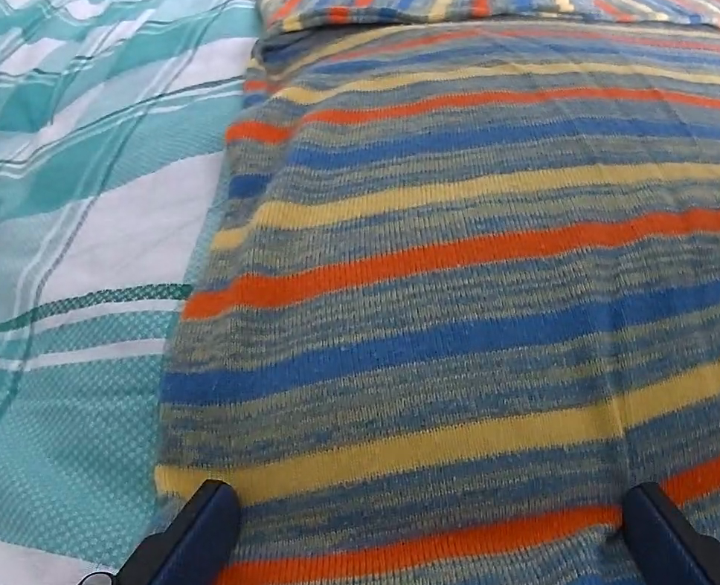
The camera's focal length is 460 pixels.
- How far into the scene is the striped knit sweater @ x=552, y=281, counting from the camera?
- 11.1 centimeters
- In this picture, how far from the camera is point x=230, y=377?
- 11.3 centimeters
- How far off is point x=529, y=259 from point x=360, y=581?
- 9.0 centimeters
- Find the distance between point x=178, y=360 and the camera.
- 11.9 centimeters
